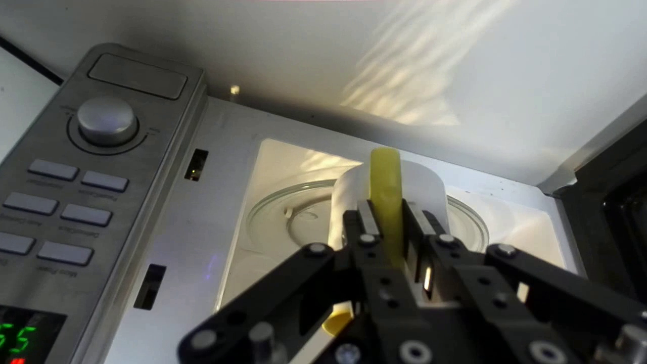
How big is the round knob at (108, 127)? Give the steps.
Real size: about 3.3 cm
Opposite edges: (101, 95), (113, 146)
Size in pixels = sqrt((113 - 101)^2 + (146 - 95)^2) = 52 px
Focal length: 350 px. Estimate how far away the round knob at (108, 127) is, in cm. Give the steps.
Distance = focal length * real size / size in pixels = 350 * 3.3 / 52 = 22.2 cm
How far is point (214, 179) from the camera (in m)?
0.248
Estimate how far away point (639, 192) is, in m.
0.269
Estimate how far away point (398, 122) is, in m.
0.309
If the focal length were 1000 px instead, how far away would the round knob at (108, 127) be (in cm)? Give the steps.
Distance = focal length * real size / size in pixels = 1000 * 3.3 / 52 = 63.5 cm
